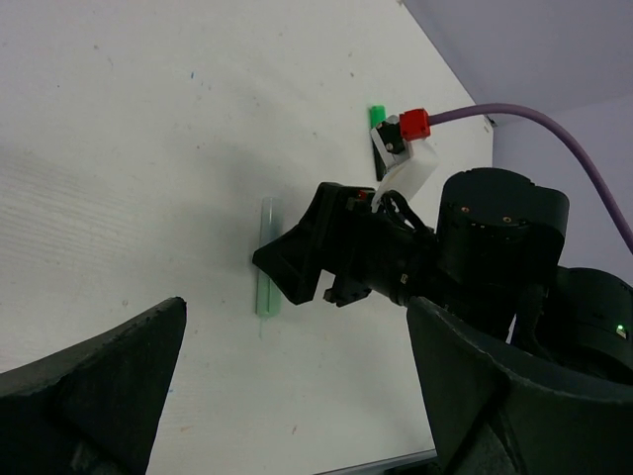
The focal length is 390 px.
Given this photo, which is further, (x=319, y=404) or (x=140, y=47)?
(x=319, y=404)

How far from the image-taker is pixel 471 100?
2.707 ft

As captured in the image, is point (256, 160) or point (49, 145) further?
point (256, 160)

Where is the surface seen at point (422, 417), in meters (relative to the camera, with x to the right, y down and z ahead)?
(0.157, 0.277, 0.601)

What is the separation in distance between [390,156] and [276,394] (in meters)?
0.259

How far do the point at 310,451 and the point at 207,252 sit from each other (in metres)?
0.250

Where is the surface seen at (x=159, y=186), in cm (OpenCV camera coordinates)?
(-13.2, -4.4, 31.1)

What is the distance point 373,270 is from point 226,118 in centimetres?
20.1

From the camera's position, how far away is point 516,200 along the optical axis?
0.699 ft

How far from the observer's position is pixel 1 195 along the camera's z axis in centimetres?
23.7

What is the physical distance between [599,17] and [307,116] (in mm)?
564

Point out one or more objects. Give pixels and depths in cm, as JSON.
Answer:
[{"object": "marker", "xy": [268, 299], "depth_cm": 37.6}]

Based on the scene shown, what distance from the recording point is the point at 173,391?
1.017 ft

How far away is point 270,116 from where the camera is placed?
40.3cm

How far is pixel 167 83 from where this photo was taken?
320mm

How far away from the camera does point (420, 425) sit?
0.595 metres

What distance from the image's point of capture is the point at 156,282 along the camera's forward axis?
30.5cm

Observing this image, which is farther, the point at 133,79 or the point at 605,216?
the point at 605,216
